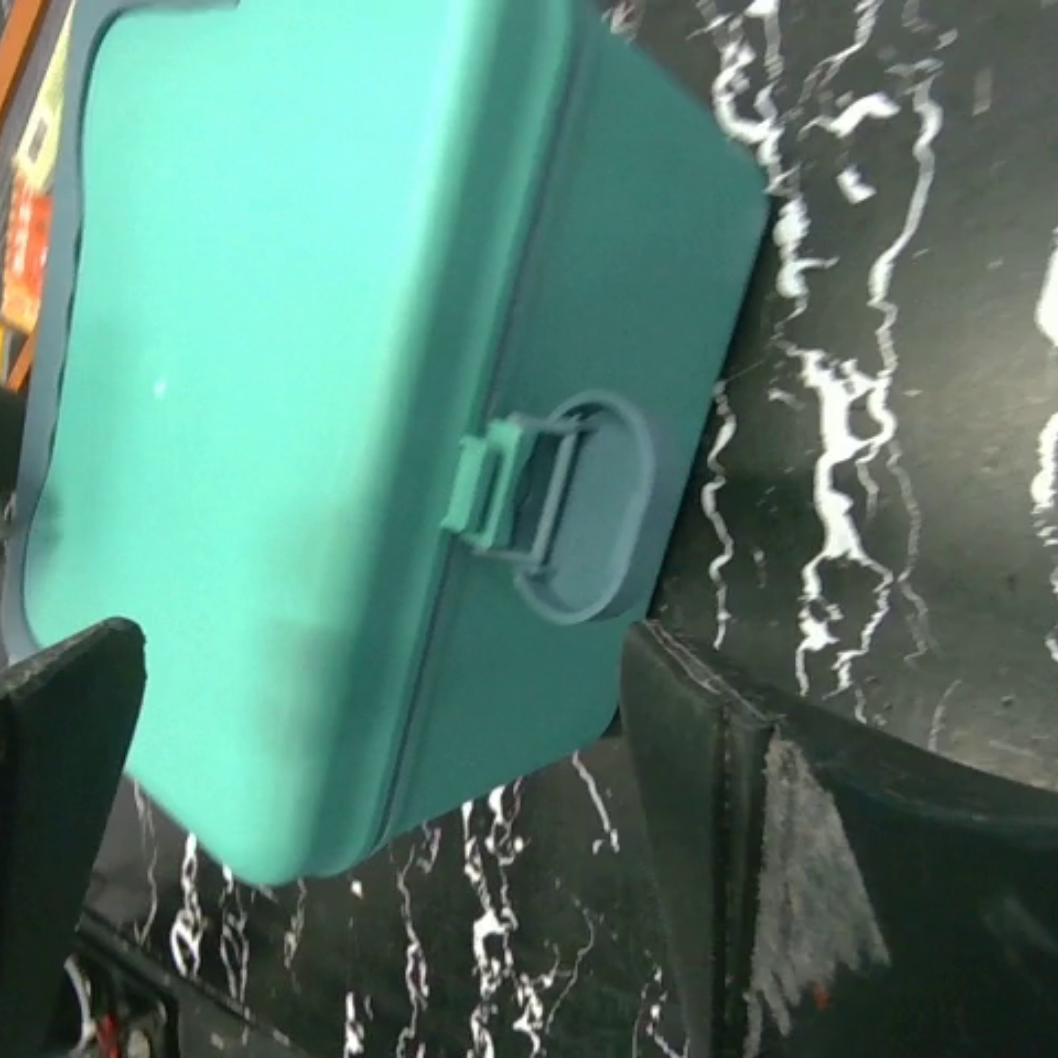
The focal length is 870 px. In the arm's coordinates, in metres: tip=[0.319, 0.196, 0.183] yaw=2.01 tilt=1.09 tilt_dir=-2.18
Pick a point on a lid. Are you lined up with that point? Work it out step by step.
Lid: at (309, 170)
Going straight down, the gripper lands at: (550, 614)
Error right in the image: about -0.031 m
Error up in the image: about 0.092 m
Image right, in the arm's axes = (cos(yaw), sin(yaw)) = (cos(2.01), sin(2.01)) = (-0.425, 0.905)
Image up, in the arm's axes = (-sin(yaw), cos(yaw)) = (-0.905, -0.425)
Move = error right * image right + error up * image up = -0.031 * (-0.425, 0.905) + 0.092 * (-0.905, -0.425) = (-0.070, -0.067) m
Target = tip + move = (0.319, 0.196) + (-0.070, -0.067) = (0.249, 0.129) m
Length of the move = sqrt((-0.070)^2 + (-0.067)^2) = 0.097 m
Lined up (within 0.02 m)? 0.097 >= 0.02, so no
